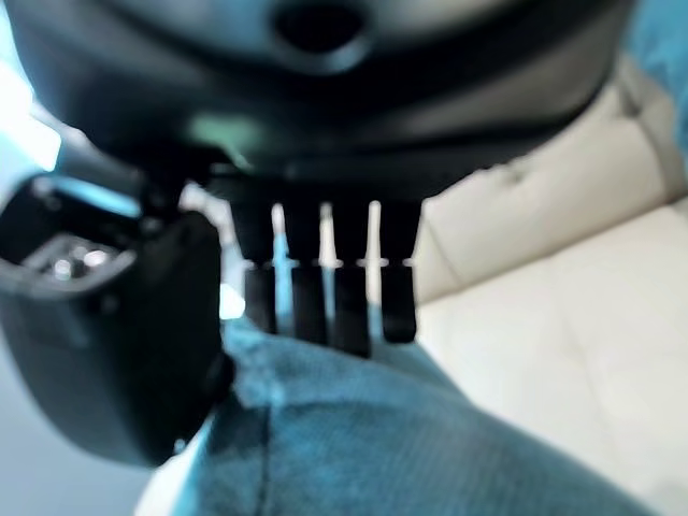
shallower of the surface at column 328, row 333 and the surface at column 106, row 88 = the surface at column 106, row 88
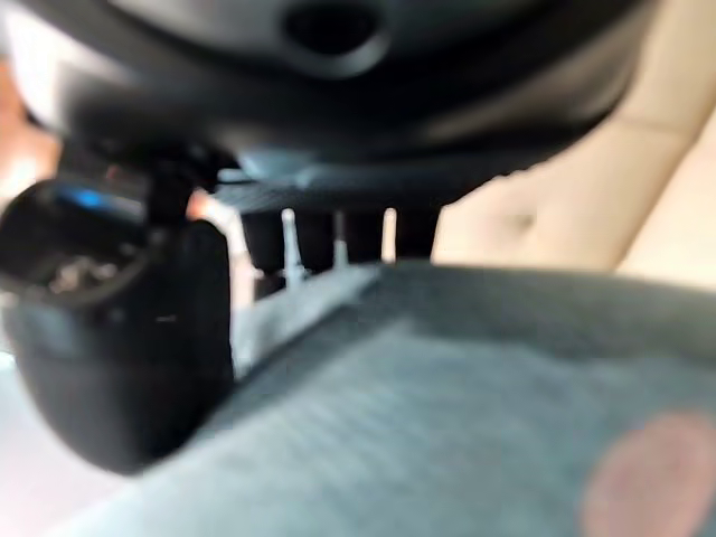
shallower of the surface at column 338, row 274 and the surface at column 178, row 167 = the surface at column 178, row 167
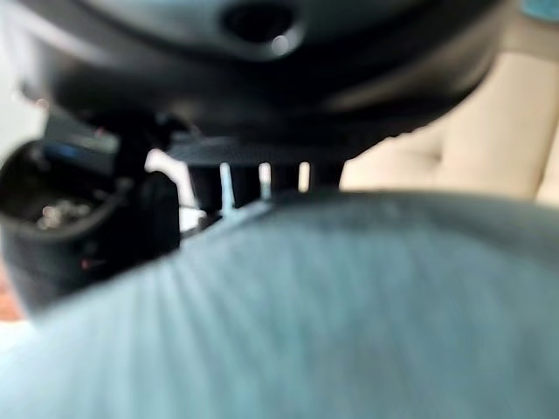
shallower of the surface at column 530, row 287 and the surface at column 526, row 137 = the surface at column 530, row 287
